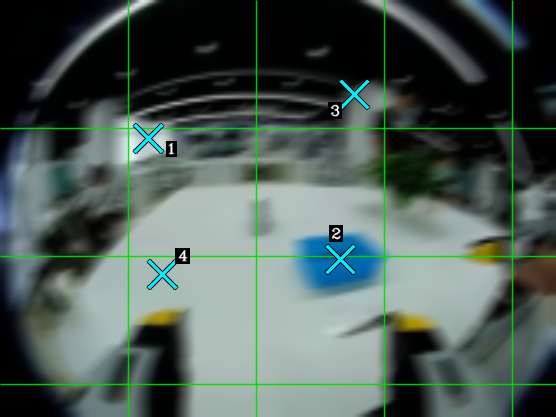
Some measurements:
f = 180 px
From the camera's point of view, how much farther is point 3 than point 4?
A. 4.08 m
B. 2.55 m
B
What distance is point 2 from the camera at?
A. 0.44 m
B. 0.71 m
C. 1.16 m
A
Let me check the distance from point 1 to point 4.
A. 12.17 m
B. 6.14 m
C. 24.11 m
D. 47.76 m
B
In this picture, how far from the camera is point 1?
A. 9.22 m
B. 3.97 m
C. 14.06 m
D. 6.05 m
B
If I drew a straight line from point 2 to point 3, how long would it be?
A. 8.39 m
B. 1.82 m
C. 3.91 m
C
